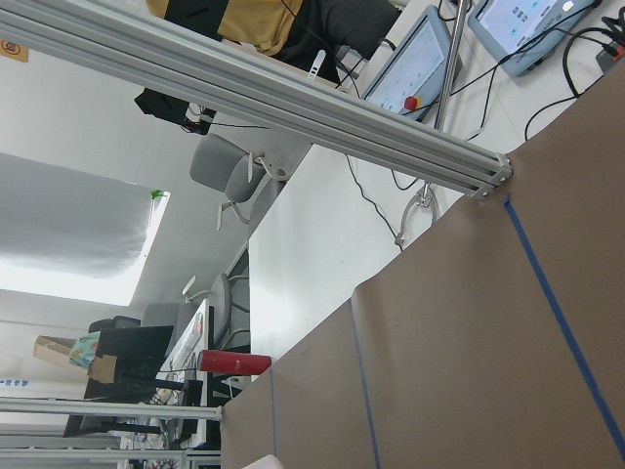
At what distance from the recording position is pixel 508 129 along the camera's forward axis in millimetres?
774

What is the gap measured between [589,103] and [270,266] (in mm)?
1223

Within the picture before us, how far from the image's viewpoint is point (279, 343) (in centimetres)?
142.3

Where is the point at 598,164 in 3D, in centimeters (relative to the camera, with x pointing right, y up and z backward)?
(32.3, 7.8, -51.2)

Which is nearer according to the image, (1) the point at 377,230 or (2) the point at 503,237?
(2) the point at 503,237

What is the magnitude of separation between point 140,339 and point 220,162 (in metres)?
1.135

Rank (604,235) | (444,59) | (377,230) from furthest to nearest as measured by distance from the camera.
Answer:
(377,230), (444,59), (604,235)

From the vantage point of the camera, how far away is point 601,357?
0.468 metres

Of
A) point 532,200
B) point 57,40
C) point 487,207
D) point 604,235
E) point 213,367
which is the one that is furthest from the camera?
point 213,367

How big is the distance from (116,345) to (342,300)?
1412mm

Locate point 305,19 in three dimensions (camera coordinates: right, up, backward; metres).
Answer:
(-0.028, 0.697, -1.470)

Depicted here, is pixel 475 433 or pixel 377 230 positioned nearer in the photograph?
pixel 475 433

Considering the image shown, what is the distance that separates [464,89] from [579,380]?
1.980ft

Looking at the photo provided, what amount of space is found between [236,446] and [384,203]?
2.674 feet

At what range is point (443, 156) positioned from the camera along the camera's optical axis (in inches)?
22.64

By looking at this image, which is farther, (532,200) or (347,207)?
(347,207)

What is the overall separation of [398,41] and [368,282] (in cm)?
64.2

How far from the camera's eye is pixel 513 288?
580 millimetres

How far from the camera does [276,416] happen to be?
3.624ft

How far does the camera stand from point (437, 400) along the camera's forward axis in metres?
0.657

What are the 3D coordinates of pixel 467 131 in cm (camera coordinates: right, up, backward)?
(29.4, 19.4, -86.4)

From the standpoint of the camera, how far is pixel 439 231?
2.362 feet

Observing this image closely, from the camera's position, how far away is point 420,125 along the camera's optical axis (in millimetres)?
552
